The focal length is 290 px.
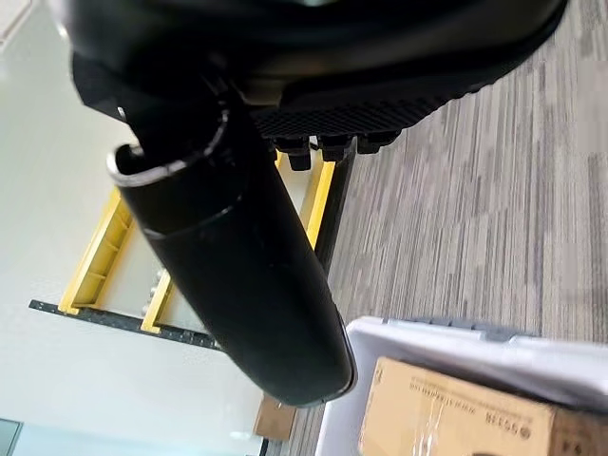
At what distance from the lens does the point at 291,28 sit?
44mm

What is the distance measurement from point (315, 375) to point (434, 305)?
3.146 feet

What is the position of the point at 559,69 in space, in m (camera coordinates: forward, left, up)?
(0.800, -0.725, 0.475)

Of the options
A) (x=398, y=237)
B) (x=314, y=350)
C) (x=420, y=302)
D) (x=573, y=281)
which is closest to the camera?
(x=314, y=350)

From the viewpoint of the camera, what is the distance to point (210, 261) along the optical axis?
56 mm

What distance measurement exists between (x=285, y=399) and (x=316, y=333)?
26 millimetres

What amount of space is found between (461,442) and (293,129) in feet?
1.14

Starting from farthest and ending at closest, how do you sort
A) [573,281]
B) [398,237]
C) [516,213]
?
[398,237]
[516,213]
[573,281]

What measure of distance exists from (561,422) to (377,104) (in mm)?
299

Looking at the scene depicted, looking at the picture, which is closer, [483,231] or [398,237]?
[483,231]

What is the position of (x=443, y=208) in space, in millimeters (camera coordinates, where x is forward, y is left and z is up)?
(1057, -517, 106)

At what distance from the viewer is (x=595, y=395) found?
0.22 m

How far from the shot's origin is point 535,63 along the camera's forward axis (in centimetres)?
89.0

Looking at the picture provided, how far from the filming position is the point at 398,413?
371 mm

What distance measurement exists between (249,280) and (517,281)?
2.787 ft

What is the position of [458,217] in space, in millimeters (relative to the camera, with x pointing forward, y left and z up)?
(968, -525, 68)

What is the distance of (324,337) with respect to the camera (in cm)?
7.6

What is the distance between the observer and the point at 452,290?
878 millimetres

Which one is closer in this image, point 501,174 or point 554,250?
point 554,250

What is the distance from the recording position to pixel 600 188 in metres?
0.60

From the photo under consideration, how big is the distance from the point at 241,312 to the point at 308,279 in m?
0.02

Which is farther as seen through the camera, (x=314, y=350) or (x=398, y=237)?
(x=398, y=237)

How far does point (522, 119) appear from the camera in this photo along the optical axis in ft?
2.84
